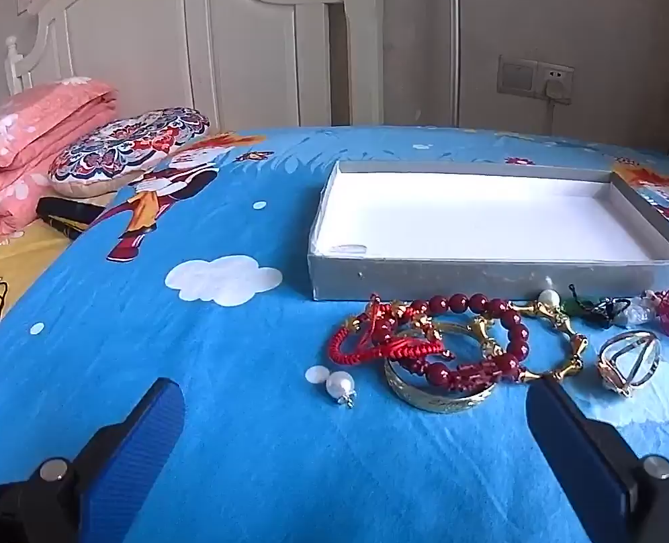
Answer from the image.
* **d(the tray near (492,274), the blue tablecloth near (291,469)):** 16 cm.
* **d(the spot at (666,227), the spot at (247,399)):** 35 cm.
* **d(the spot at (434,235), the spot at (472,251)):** 3 cm.
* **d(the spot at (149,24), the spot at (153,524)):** 121 cm.
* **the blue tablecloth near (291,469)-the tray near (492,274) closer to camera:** The blue tablecloth.
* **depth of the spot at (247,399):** 20 cm.
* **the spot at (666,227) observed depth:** 27 cm.
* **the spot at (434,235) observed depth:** 32 cm.
